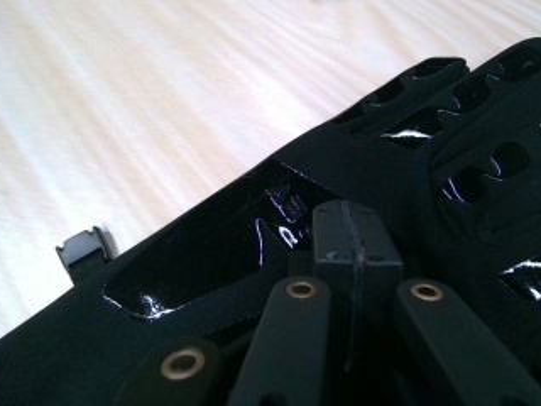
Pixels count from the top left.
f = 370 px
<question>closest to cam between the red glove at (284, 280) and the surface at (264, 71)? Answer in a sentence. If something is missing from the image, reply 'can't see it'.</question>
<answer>can't see it</answer>
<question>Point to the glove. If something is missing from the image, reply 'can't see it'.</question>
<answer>(457, 153)</answer>
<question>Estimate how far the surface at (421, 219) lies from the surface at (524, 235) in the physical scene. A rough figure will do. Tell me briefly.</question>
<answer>Roughly 28 mm in a straight line.</answer>
